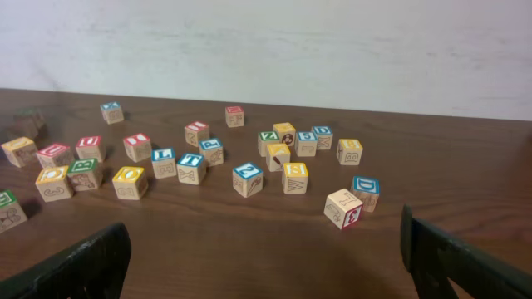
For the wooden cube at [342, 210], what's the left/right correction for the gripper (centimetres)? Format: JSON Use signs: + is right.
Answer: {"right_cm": 8.7}
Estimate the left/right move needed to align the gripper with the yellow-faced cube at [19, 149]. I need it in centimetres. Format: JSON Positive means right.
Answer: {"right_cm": -34.9}
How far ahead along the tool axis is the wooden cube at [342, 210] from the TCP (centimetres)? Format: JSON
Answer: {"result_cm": 17.3}
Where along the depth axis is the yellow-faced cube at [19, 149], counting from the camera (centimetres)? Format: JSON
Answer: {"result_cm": 37.9}
